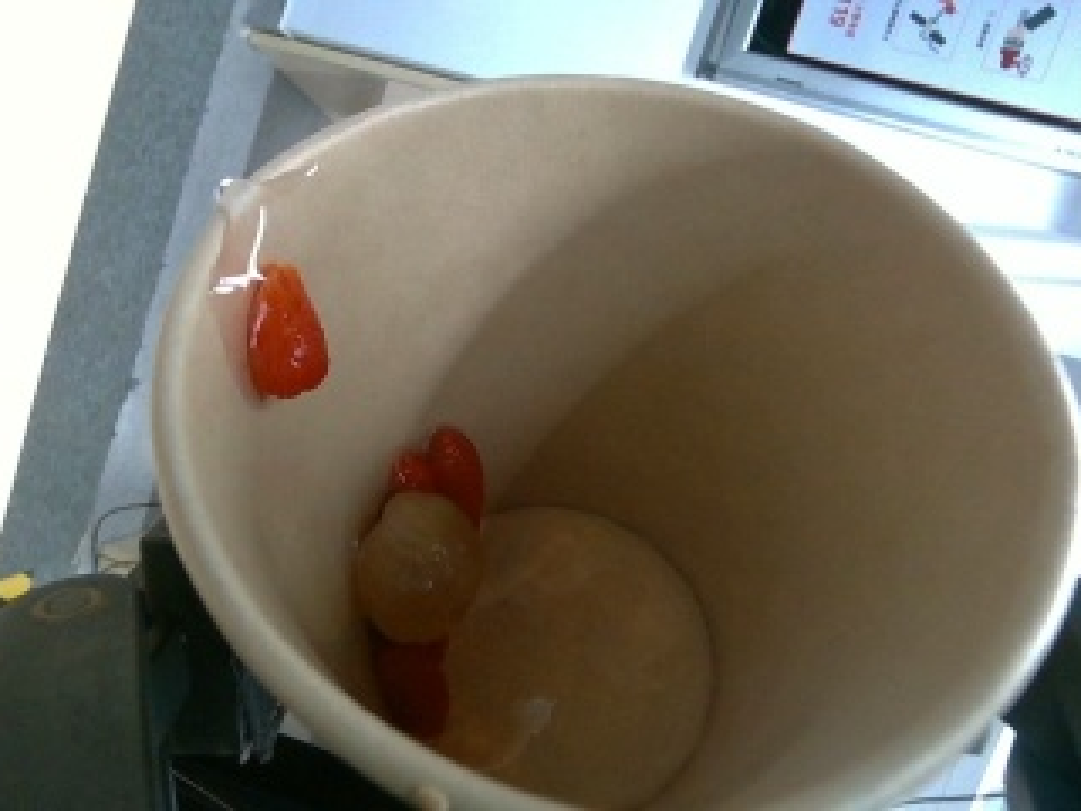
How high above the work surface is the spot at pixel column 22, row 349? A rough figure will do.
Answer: Approximately 0 mm.
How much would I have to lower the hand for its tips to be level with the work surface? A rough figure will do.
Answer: Approximately 335 mm.
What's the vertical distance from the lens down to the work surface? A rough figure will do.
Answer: Approximately 344 mm.
